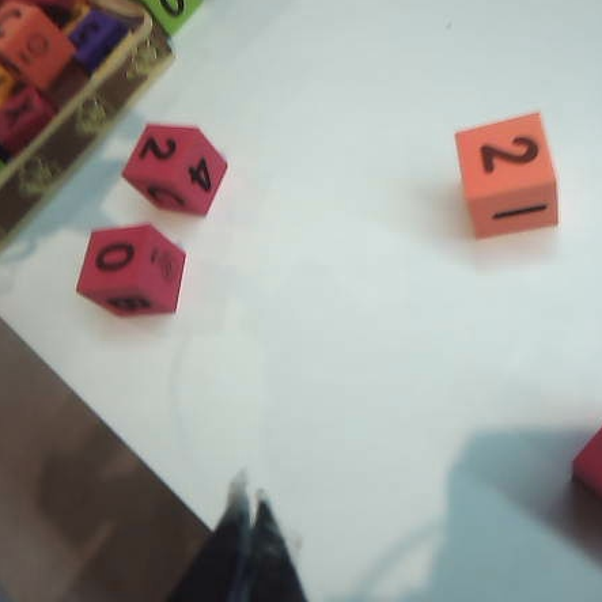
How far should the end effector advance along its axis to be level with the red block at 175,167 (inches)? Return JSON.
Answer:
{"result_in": 14.3}
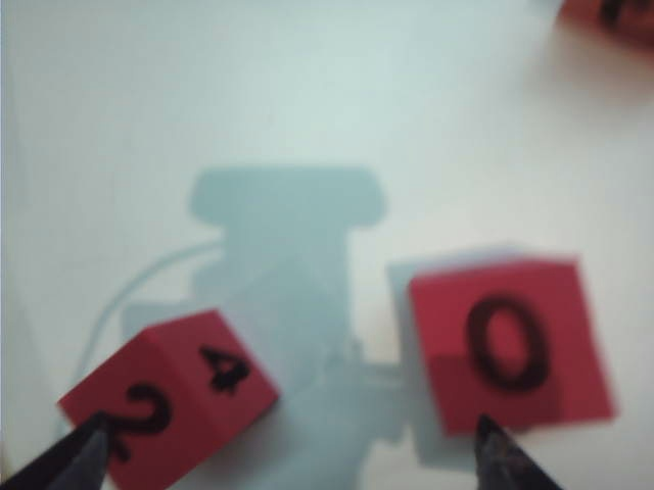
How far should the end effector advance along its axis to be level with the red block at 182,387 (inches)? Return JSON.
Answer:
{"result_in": 2.1}
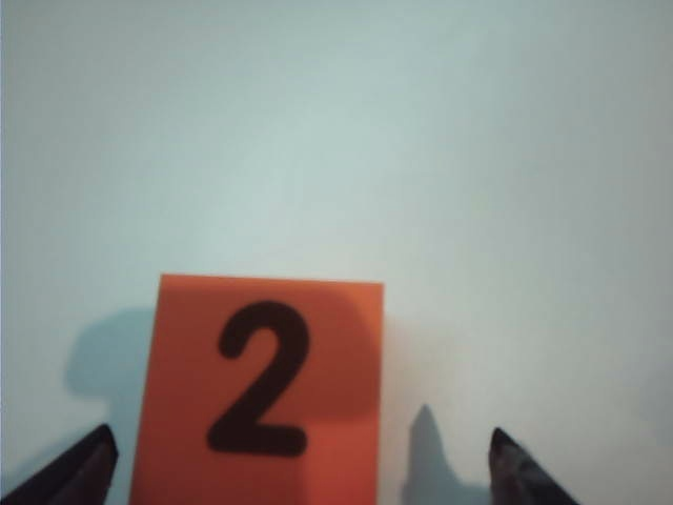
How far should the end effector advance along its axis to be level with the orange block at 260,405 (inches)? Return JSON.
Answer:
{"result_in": 0.3}
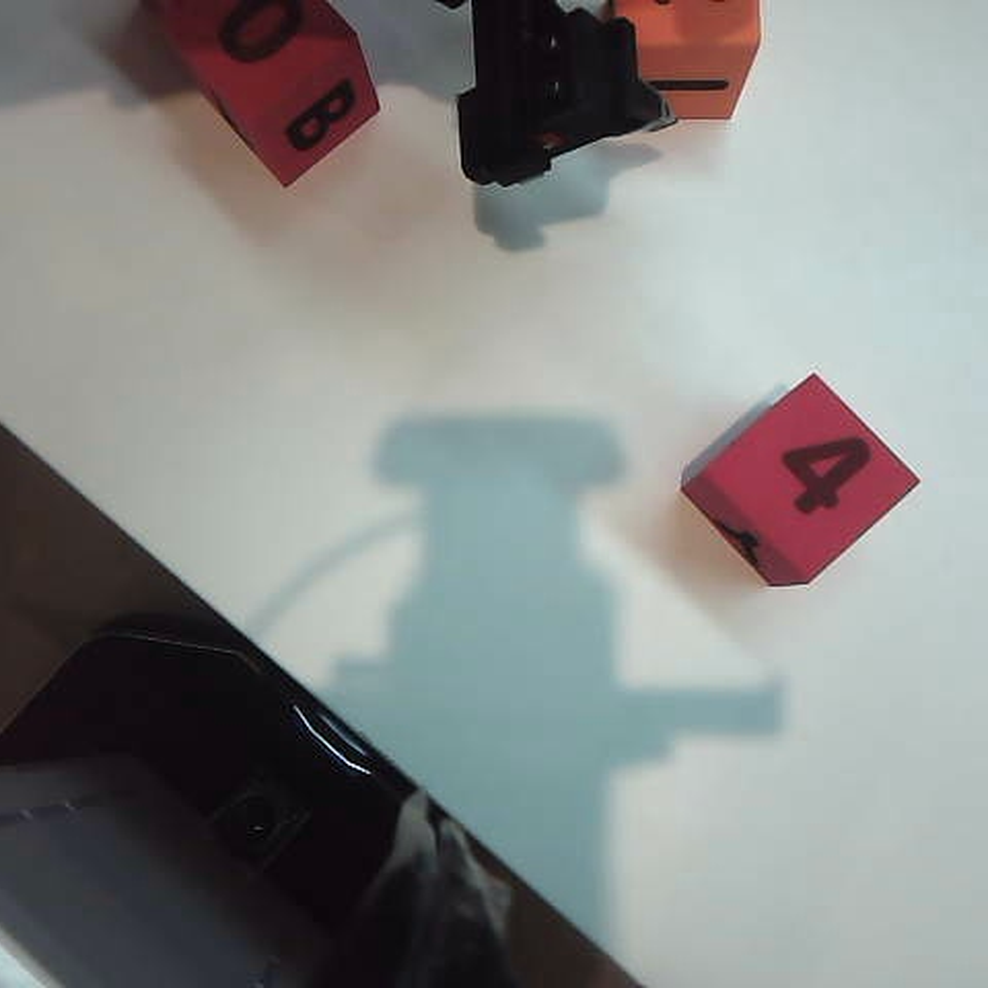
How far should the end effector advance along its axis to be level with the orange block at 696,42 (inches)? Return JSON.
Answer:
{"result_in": 11.7}
